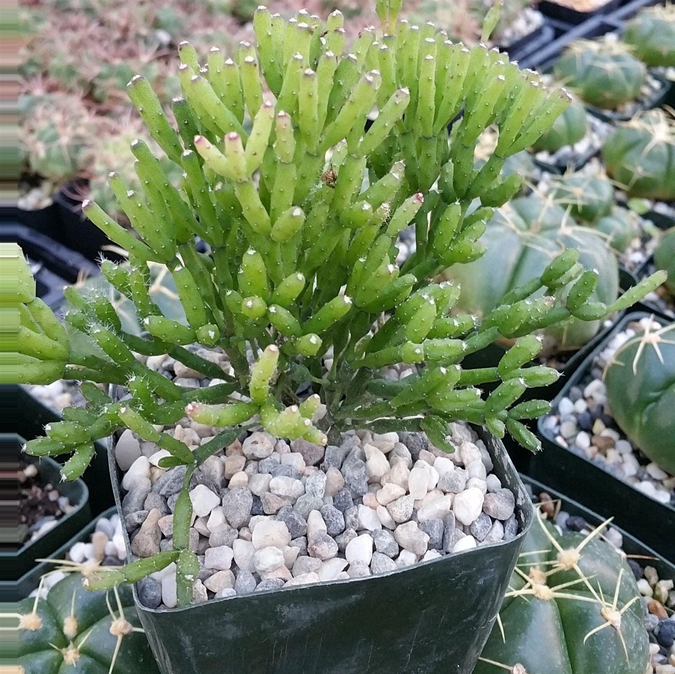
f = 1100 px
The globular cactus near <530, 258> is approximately 57 mm in width.
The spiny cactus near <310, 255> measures 127 mm across.
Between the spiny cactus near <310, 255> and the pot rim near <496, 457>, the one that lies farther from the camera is the pot rim.
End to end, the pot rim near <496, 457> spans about 91 mm.
